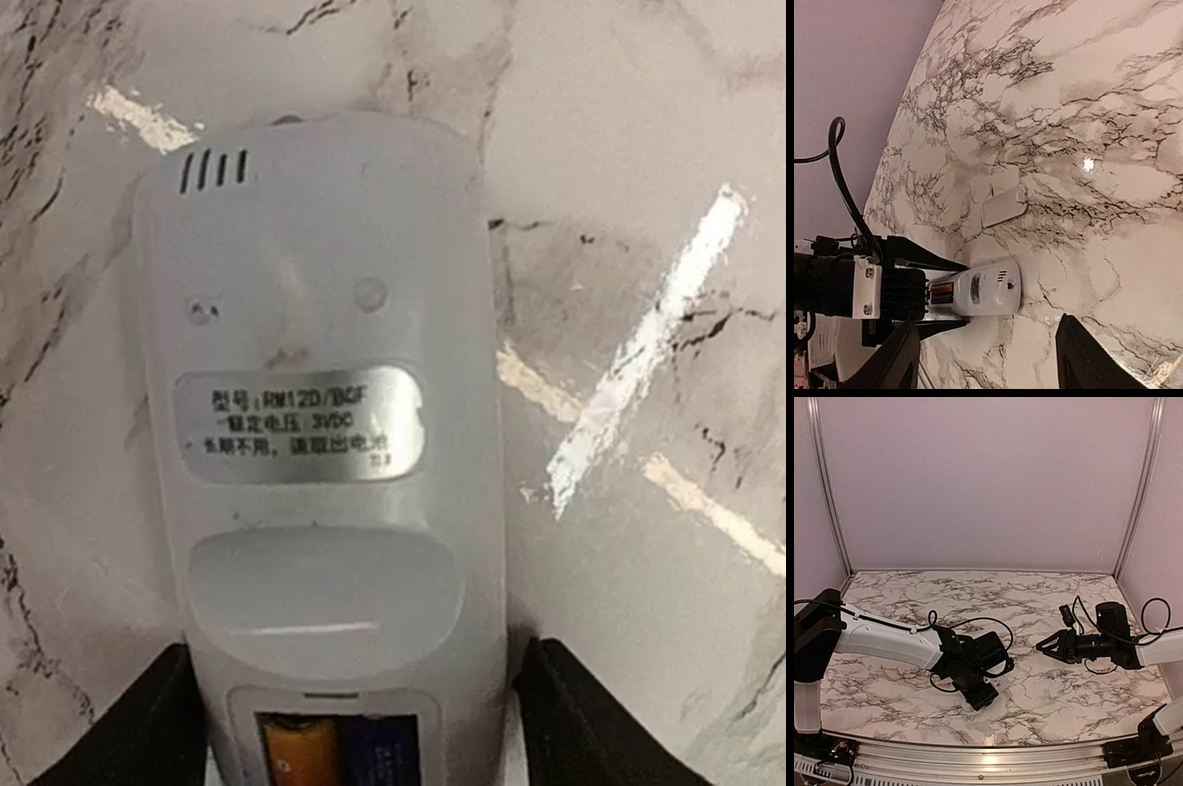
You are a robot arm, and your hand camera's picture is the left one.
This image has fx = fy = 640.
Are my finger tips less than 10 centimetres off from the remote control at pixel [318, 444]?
Yes

